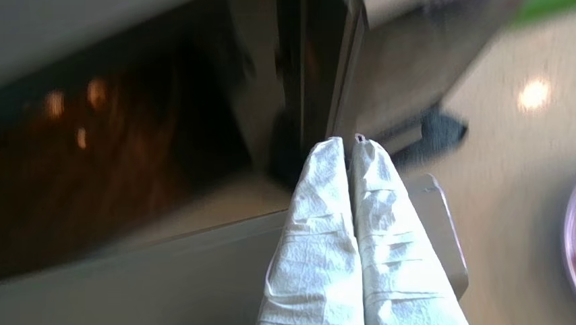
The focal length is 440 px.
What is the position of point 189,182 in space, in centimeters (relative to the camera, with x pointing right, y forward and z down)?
(-8.6, 38.0, 1.8)

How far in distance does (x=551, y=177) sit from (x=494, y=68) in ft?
0.373

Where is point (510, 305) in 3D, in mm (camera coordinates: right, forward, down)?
(194, 369, 124)

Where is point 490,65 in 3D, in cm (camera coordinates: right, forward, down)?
(19.2, 40.9, -9.2)

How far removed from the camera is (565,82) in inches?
15.88

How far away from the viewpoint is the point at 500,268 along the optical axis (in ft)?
1.229

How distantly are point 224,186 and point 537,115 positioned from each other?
296mm

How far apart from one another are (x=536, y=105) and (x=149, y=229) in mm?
371

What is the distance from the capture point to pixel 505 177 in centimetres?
38.9

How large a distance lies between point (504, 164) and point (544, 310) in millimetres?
133

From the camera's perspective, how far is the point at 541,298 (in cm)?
37.0

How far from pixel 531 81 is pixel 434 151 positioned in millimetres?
121

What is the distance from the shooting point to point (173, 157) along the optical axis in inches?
14.51

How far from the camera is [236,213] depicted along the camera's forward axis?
0.388m

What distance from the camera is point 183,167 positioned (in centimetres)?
37.5

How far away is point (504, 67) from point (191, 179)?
0.308m

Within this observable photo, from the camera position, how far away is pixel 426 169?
15.52 inches

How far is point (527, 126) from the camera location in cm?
39.7
